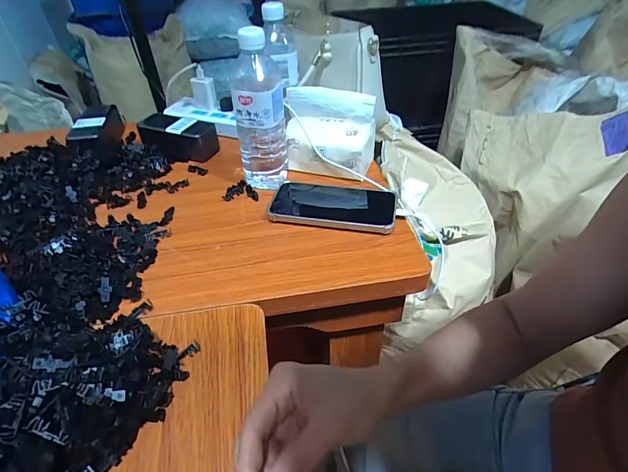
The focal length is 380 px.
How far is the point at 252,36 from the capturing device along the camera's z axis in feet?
1.421

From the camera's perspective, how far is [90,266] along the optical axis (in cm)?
42.1

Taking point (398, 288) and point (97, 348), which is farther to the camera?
point (398, 288)

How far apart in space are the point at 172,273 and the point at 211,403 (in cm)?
17.4

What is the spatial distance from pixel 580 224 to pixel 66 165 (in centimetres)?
82.7

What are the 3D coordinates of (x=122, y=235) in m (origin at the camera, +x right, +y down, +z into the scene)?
(-0.241, 0.000, 0.482)

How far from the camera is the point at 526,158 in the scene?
89.9 cm

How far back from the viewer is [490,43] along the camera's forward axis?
1136mm

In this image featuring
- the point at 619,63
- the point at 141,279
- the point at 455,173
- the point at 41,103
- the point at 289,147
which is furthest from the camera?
the point at 619,63

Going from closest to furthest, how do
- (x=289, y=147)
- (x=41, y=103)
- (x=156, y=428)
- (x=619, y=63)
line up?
(x=156, y=428), (x=289, y=147), (x=41, y=103), (x=619, y=63)

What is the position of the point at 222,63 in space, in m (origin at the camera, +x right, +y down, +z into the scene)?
(-0.384, -0.718, 1.596)

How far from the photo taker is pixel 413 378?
0.282 metres

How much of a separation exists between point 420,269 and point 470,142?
25.39 inches

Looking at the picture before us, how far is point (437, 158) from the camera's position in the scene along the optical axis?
77.0 cm

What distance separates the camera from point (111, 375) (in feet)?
1.091

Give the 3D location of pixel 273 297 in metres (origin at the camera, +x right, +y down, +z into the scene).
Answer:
(-0.044, 0.068, 0.421)

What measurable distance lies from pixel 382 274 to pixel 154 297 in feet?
0.840

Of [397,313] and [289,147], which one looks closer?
[397,313]

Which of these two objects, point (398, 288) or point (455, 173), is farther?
point (455, 173)

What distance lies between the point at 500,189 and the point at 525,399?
0.596m

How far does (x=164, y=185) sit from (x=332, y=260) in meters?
0.295

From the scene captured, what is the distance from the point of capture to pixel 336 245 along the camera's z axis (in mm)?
479

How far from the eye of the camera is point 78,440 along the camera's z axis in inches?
10.82
